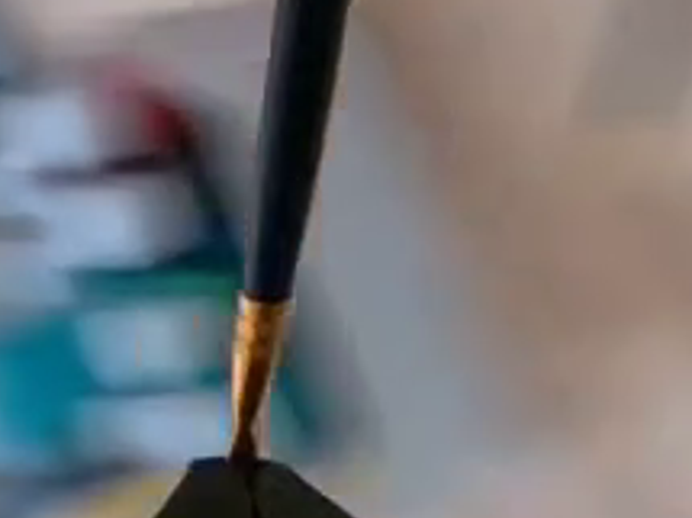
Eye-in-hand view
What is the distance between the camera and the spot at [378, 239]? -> The depth of the spot at [378, 239] is 35 cm.
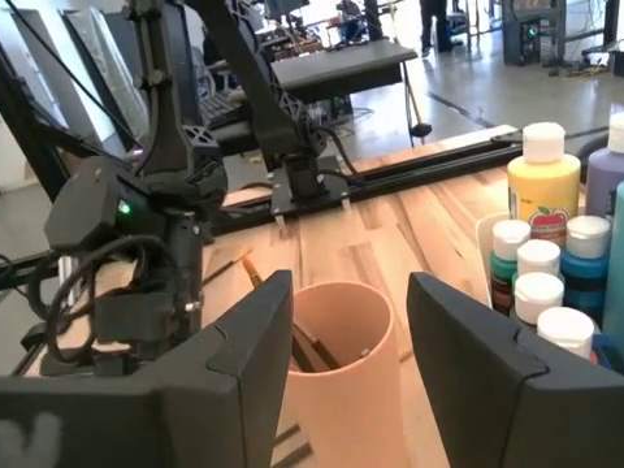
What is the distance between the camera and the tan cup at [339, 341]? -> The depth of the tan cup at [339, 341] is 28 cm.
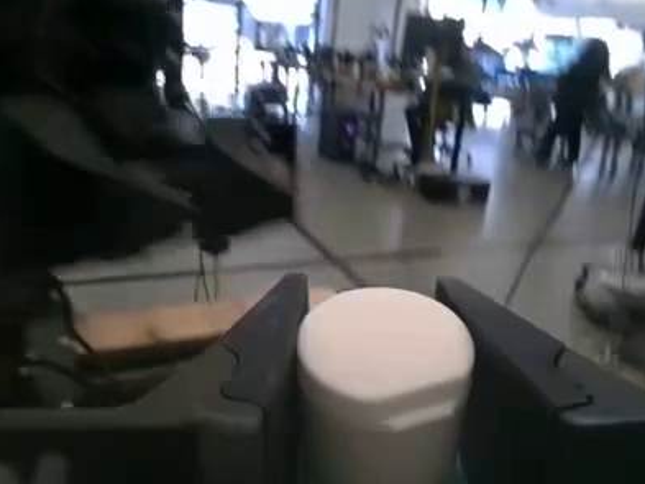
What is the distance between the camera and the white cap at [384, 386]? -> The depth of the white cap at [384, 386] is 7 cm.
